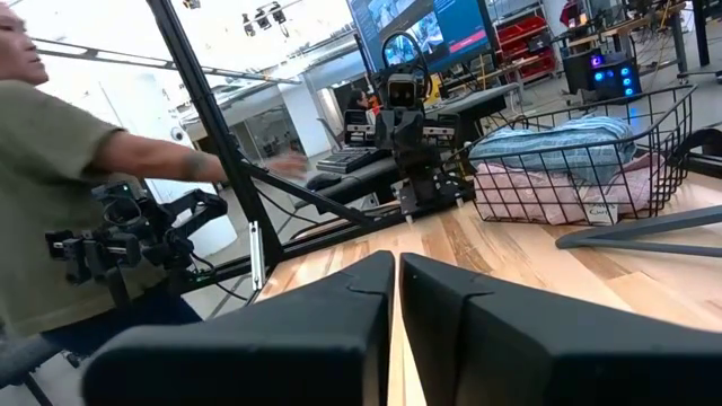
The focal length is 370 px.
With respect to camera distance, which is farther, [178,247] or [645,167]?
[178,247]

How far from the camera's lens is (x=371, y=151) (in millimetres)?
1177

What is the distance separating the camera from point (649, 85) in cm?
408.4

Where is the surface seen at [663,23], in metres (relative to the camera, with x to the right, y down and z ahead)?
(3.374, -2.023, 4.046)

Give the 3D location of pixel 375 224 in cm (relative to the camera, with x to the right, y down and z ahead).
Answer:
(3.0, 4.2, 77.5)

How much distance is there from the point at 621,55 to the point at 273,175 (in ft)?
16.102

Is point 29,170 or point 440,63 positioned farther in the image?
point 440,63

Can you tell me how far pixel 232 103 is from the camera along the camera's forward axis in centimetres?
484.0

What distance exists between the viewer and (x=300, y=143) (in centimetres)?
505.8

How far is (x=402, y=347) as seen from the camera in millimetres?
387

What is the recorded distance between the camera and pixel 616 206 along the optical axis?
1.509 feet

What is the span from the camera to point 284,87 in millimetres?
4917

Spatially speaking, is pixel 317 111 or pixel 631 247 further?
pixel 317 111

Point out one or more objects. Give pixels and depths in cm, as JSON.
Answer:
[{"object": "person", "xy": [68, 169], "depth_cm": 74.1}]

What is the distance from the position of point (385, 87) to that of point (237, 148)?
34.7cm

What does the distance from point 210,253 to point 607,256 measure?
4.594 metres

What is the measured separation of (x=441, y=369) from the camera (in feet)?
0.247

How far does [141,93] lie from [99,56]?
54.6 cm
